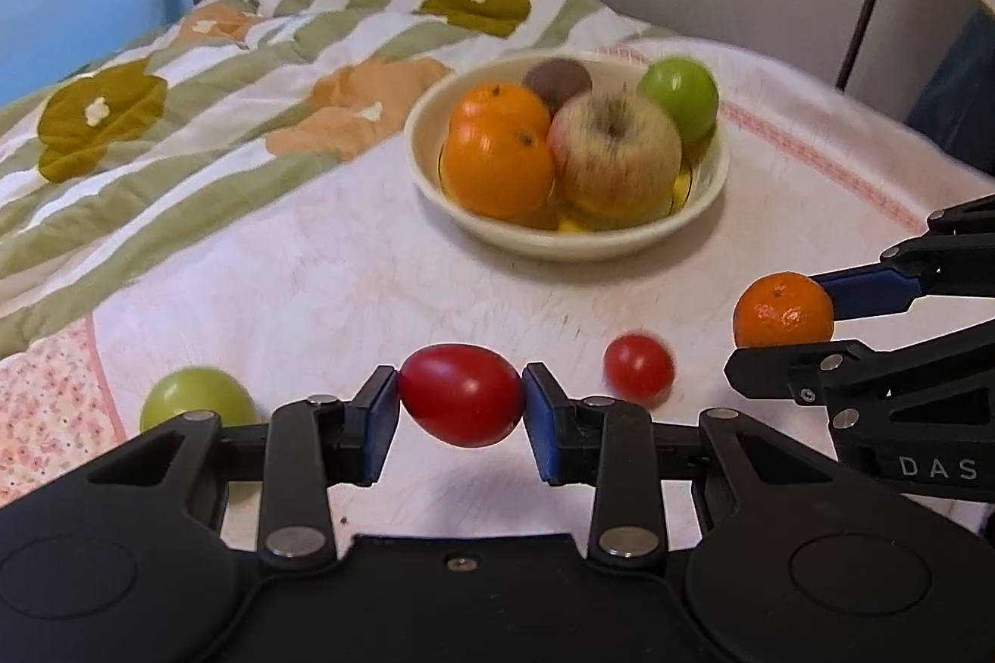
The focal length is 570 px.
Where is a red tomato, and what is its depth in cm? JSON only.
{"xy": [461, 393], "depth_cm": 13.6}
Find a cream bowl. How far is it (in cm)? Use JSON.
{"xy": [624, 242], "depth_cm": 26.6}
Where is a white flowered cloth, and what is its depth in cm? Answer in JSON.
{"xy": [336, 272], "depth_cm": 31.1}
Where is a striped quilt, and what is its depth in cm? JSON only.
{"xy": [94, 151], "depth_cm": 71.7}
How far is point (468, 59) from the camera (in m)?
0.800
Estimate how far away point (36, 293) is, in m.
0.571
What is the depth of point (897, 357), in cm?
10.9
